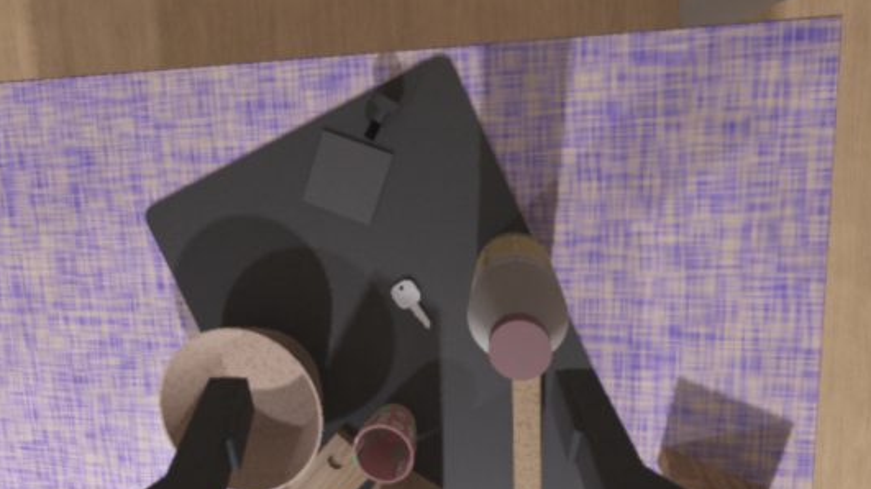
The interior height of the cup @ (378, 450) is 2 inches.
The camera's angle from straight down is 13°.
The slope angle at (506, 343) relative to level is 0°.
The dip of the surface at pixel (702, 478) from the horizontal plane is 76°.
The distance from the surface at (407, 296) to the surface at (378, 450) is 5 inches.
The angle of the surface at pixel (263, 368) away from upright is 90°.
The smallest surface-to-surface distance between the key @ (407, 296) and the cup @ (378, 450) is 3 inches.
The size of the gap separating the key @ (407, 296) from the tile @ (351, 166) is 2 inches.
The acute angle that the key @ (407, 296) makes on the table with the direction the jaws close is 57°.
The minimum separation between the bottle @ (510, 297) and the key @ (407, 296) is 2 inches.
